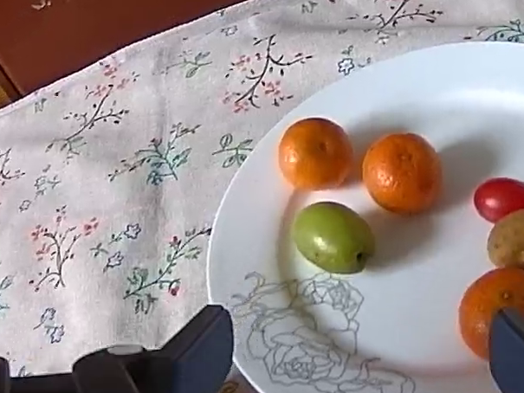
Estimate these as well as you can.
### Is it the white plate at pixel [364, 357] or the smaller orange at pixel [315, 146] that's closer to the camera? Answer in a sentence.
The nearer to the camera, of the white plate at pixel [364, 357] and the smaller orange at pixel [315, 146], is the white plate.

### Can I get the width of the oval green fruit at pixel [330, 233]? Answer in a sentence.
The width across the oval green fruit at pixel [330, 233] works out to 3.3 cm.

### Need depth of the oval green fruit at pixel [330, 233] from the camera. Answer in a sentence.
The photo places the oval green fruit at pixel [330, 233] at a depth of 24.5 cm.

